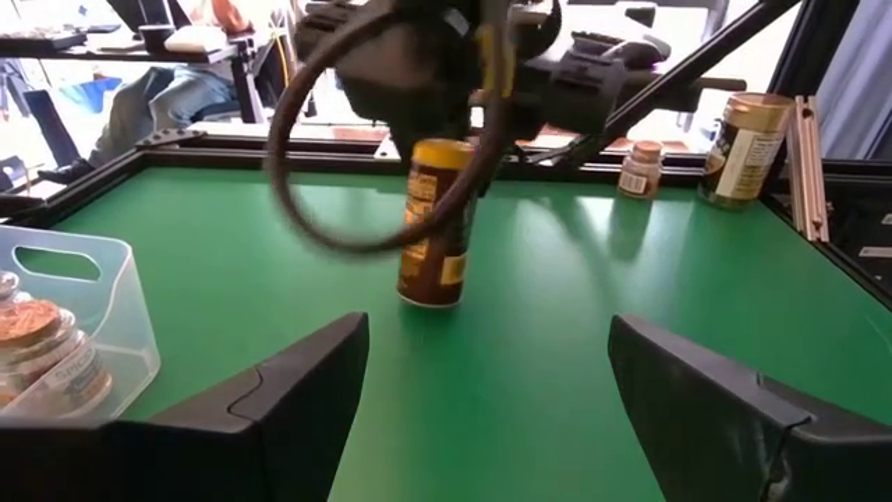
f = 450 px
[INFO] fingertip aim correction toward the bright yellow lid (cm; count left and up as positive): (1.5, 2.1)
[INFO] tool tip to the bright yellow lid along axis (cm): 17.8
